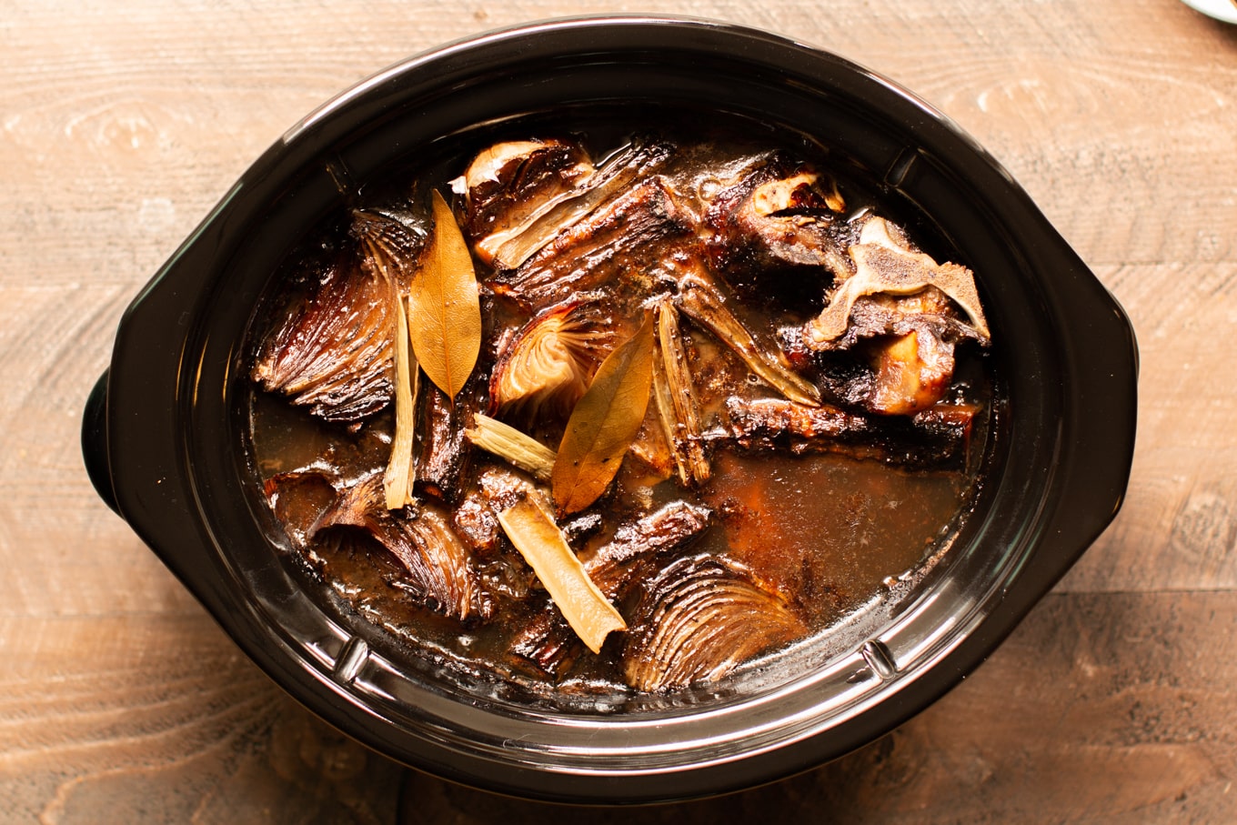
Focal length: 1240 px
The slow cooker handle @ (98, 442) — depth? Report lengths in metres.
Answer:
Approx. 0.470 m
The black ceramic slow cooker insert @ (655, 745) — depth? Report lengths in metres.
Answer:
Approx. 0.448 m
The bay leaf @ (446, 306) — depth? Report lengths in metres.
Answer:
Approx. 0.450 m
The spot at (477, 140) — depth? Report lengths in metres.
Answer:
Approx. 0.453 m
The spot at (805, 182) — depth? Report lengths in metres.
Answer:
Approx. 0.456 m
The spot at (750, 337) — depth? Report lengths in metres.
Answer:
Approx. 0.469 m
